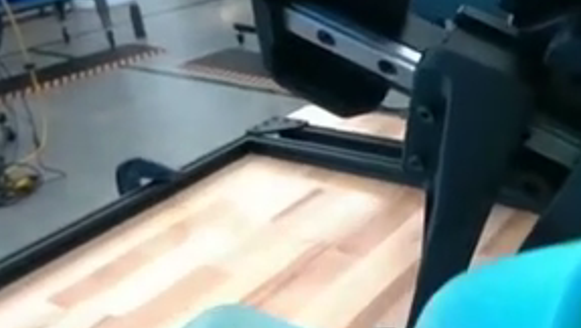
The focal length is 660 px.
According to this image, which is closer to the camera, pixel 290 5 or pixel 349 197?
pixel 290 5

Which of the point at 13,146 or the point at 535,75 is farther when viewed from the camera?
the point at 13,146

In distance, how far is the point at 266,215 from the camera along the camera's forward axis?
0.705m

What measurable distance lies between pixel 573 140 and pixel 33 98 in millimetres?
4321

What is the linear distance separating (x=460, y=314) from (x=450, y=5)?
102.5 cm

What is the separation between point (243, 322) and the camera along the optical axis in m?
0.434

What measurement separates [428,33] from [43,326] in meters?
0.483

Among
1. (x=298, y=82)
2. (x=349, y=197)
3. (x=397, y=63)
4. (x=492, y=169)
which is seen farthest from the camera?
(x=349, y=197)

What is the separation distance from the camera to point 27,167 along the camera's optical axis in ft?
10.489

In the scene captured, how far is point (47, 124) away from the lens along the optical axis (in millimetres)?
3768

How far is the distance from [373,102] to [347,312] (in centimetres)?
34.7

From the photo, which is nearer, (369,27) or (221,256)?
(369,27)

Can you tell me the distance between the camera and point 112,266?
648 millimetres

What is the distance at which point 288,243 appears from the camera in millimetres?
645

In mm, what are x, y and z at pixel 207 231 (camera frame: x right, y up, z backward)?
(-83, -71, -687)

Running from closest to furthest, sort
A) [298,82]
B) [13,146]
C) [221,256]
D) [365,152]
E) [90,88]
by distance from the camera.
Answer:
[298,82] < [221,256] < [365,152] < [13,146] < [90,88]

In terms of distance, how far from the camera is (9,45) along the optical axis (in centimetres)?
414.3

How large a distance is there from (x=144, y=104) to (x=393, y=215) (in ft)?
11.293

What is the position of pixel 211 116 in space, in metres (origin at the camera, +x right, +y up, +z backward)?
(-0.408, 0.246, -3.660)

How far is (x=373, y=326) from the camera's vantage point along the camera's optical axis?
1.664ft

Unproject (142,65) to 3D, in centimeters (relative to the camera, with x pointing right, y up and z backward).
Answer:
(-97.9, 65.0, -471.8)

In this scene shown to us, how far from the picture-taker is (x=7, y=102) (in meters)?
3.846

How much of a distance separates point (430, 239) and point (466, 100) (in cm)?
3.4
